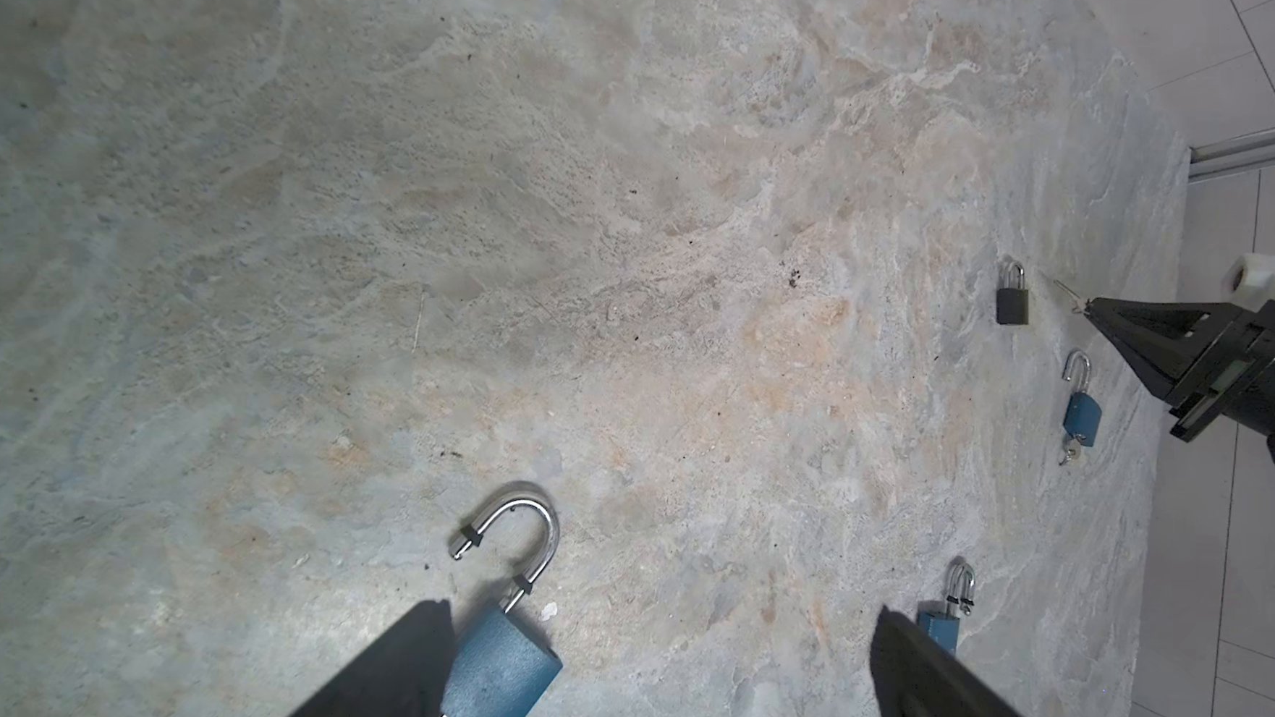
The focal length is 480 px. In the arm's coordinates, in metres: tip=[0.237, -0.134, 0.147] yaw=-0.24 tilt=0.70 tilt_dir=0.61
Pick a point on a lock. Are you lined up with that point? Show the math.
Lock: pixel (1012, 296)
Where the gripper would land if it went straight down: (503, 480)
Offset right in the picture ≈ 0.406 m
Offset up in the picture ≈ 0.103 m
Picture right, in the arm's axes = (cos(yaw), sin(yaw)) = (cos(-0.24), sin(-0.24)) = (0.971, -0.238)
Picture up, in the arm's axes = (-sin(yaw), cos(yaw)) = (0.238, 0.971)
Move = offset right × picture right + offset up × picture up = 0.406 × (0.971, -0.238) + 0.103 × (0.238, 0.971) = (0.419, 0.003) m
Goal = tip + move = (0.237, -0.134) + (0.419, 0.003) = (0.656, -0.131) m
Length of the move = √(0.419² + 0.003²) = 0.419 m
Lined up (within 0.02 m)? 0.419 ≥ 0.02, so no
